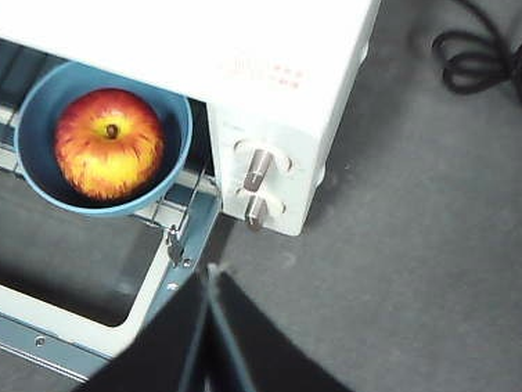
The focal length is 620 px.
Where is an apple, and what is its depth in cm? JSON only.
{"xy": [110, 133], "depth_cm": 40.3}
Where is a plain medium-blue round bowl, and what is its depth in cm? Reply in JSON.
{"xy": [67, 82], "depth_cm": 43.9}
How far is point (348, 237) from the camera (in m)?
0.523
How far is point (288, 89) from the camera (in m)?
0.342
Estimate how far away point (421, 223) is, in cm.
52.6
